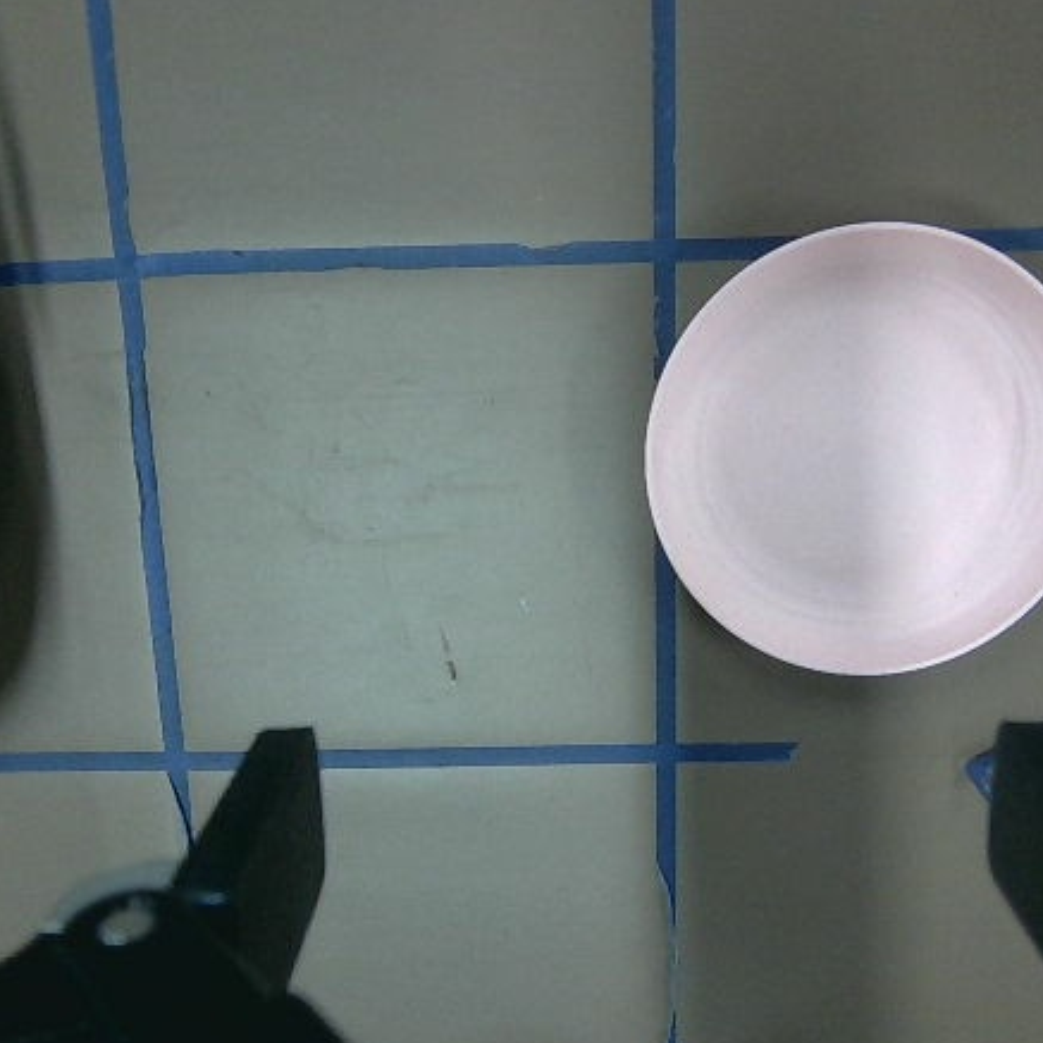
- the plate camera distance (cm): 50.4
- the plate breadth (cm): 19.7
